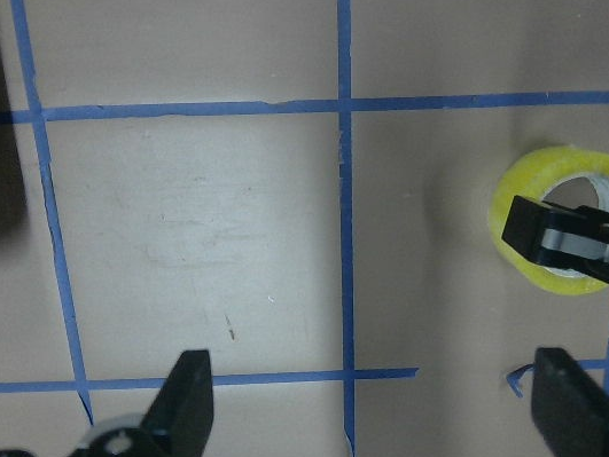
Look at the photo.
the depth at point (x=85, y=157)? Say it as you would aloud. forty-three centimetres
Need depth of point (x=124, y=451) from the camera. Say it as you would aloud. ten centimetres
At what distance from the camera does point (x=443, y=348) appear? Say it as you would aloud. forty-seven centimetres
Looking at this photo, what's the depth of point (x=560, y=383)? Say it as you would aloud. twelve centimetres
